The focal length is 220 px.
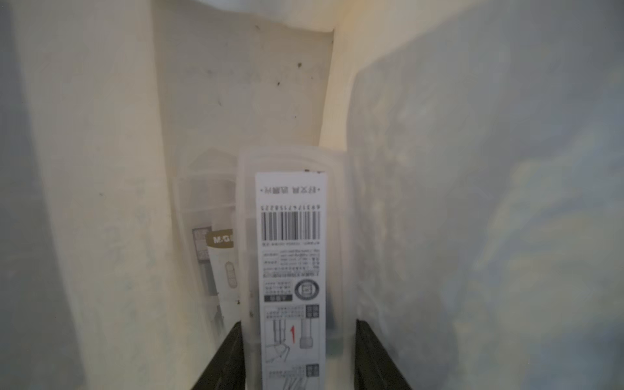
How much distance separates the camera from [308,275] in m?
0.07

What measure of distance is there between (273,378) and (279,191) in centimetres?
5.6

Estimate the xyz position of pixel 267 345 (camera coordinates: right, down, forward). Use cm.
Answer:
(-1.1, 4.2, 7.1)

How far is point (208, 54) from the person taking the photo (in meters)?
0.10

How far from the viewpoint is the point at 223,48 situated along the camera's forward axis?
95 millimetres

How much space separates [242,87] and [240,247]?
0.07 metres

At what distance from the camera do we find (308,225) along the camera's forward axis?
0.228 feet

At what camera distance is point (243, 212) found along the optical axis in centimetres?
7.1

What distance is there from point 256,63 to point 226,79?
0.050 feet

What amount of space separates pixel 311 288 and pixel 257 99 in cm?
8.1

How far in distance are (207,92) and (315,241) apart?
0.08 metres

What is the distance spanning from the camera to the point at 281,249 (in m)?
0.07

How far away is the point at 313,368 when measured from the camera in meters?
0.07

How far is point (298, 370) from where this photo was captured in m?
0.07

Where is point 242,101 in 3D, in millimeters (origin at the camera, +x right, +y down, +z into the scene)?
(-28, -45, 101)

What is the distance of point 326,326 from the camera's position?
2.91 inches

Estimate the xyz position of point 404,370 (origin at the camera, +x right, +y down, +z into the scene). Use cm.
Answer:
(3.4, 5.1, 7.2)
